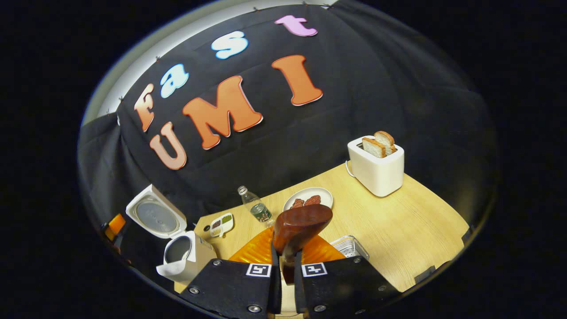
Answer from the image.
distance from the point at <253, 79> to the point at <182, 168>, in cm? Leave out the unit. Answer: 70.9
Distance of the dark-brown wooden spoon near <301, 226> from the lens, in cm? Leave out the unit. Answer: 6.7
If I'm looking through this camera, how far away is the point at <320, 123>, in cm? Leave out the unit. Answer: 66.5
